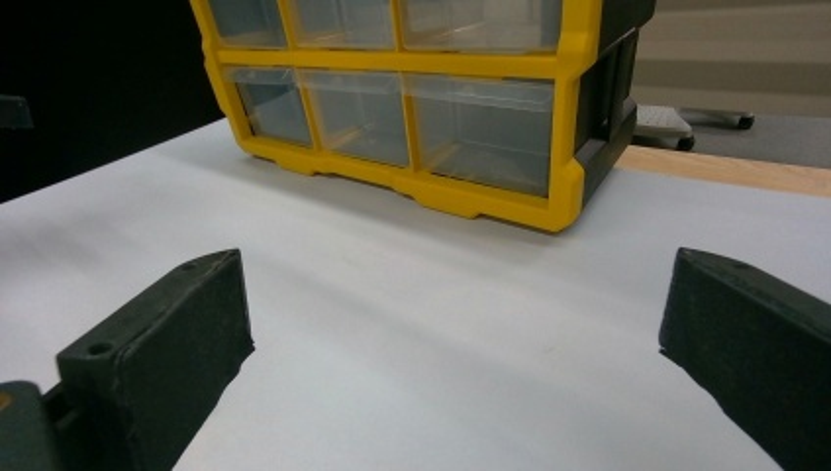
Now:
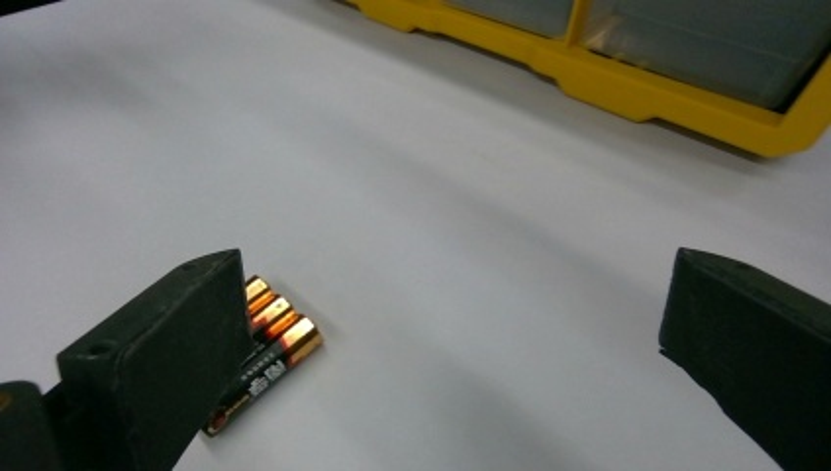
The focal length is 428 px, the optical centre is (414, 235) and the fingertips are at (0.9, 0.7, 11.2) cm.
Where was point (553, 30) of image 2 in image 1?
[403, 161]
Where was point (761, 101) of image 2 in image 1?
[537, 192]
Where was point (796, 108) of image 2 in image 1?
[551, 193]
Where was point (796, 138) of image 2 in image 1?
[562, 215]
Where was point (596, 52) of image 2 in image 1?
[436, 173]
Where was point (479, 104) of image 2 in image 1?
[354, 223]
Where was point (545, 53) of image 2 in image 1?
[400, 178]
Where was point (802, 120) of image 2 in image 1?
[558, 201]
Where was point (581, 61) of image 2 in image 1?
[422, 181]
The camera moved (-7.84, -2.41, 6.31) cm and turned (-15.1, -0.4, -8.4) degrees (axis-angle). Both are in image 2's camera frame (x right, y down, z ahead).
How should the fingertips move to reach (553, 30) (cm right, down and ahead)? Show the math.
Same point in image 1: (403, 161)
Lens distortion: small
Without the rotation = (403, 161) rotated by (15.1, 0.4, 8.4) degrees = (426, 36)
Parallax in x = 426 - 553 = -127 px
Pixels from centre = 426 - 414 = 12 px
Depth = (focal length × move right - pixels from centre × move ahead) / parallax = (428 × (-7.84) - 12 × 6.31) / (-127) = (-3355.52 - 75.72) / (-127) = -3431.24 / (-127) = 27.0 cm
Right of the camera ≈ 8.9 cm
Down from the camera ≈ -13.1 cm
From the fingertips = (right, down, depth) - fingertips = (8.9, -13.1, 27.0) - (0.9, 0.7, 11.2) = (8.0, -13.8, 15.8) cm
Would closing now pinch that exact spot? no
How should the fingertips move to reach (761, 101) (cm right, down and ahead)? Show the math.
Same point in image 1: (537, 192)
Lens distortion: small
Without the rotation = (537, 192) rotated by (15.1, 0.4, 8.4) degrees = (561, 93)
Parallax in x = 561 - 761 = -200 px
Pixels from centre = 561 - 414 = 147 px
Depth = (focal length × move right - pixels from centre × move ahead) / parallax = (428 × (-7.84) - 147 × 6.31) / (-200) = (-3355.52 - 927.57) / (-200) = -4283.09 / (-200) = 21.4 cm
Right of the camera ≈ 17.6 cm
Down from the camera ≈ -6.8 cm
From the fingertips = (right, down, depth) - fingertips = (17.6, -6.8, 21.4) - (0.9, 0.7, 11.2) = (16.7, -7.5, 10.2) cm
Would closing now pinch that exact spot? no
